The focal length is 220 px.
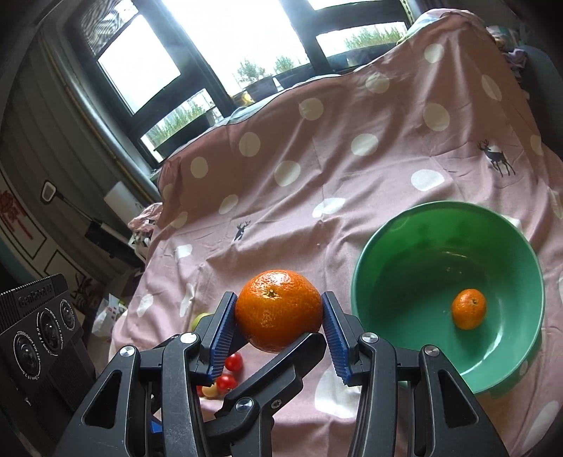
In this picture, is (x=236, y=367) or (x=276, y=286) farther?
(x=236, y=367)

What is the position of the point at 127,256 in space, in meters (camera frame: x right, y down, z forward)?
(-1.073, 0.178, 1.223)

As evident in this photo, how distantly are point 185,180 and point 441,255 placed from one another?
0.724 meters

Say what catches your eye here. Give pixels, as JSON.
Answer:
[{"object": "small orange", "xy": [469, 308]}]

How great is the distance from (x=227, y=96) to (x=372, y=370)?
1309mm

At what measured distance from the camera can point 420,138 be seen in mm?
388

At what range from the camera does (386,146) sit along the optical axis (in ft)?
1.408

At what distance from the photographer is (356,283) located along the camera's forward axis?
188 millimetres

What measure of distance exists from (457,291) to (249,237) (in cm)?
35.8

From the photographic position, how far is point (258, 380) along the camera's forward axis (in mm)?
71

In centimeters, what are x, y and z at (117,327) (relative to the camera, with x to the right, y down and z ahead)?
(-47.4, 27.6, 44.5)

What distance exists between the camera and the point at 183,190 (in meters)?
0.681

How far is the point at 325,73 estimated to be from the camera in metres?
0.953

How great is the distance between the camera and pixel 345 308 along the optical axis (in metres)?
0.227

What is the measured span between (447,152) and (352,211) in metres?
0.271

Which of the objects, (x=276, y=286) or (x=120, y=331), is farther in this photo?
(x=120, y=331)

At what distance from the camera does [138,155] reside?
117.9cm
